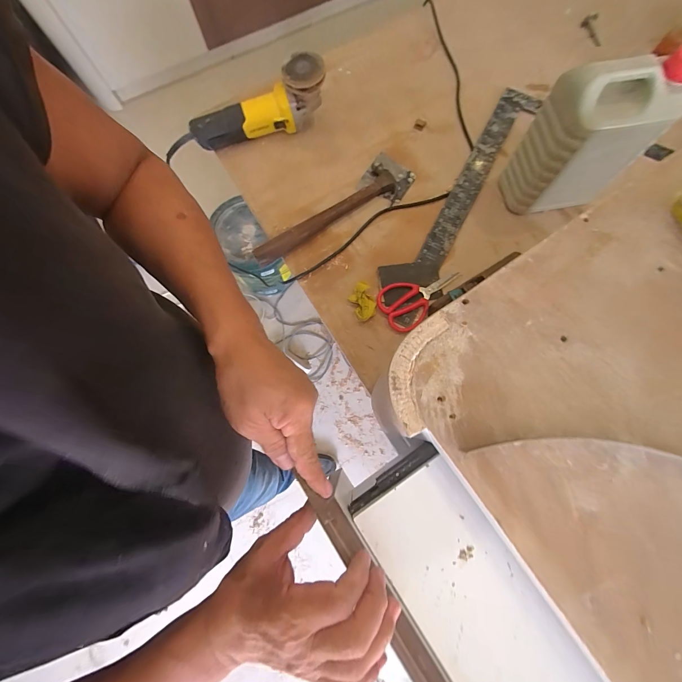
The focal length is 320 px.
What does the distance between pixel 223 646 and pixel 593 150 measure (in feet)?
2.503

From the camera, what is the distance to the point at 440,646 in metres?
0.272

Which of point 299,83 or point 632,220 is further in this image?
point 299,83

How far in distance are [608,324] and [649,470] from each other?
13.5cm

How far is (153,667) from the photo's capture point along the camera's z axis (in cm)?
23.7

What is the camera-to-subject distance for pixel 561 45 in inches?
31.20

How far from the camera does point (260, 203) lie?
25.17 inches

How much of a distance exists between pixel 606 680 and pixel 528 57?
3.971 ft

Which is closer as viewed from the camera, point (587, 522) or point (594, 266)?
point (587, 522)

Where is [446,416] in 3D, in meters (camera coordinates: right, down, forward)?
(0.098, 0.070, 0.296)

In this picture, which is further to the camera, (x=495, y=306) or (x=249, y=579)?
(x=495, y=306)

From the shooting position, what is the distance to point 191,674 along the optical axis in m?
0.241

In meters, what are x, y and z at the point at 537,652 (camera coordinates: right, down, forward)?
(0.169, 0.268, 0.272)

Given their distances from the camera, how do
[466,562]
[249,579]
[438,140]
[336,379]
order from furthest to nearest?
[336,379] → [438,140] → [466,562] → [249,579]

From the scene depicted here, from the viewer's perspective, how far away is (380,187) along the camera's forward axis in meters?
0.631

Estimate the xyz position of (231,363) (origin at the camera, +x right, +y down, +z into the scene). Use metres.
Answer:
(-0.089, 0.019, 0.259)

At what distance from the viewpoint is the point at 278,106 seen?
0.631 m

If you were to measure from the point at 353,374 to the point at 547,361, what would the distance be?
102.2cm

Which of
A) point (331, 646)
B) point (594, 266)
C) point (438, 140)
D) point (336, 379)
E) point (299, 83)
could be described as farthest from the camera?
point (336, 379)

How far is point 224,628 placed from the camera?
0.809 feet

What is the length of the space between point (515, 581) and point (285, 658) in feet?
0.674

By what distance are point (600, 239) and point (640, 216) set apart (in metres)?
0.055

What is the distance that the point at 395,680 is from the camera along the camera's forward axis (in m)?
1.062
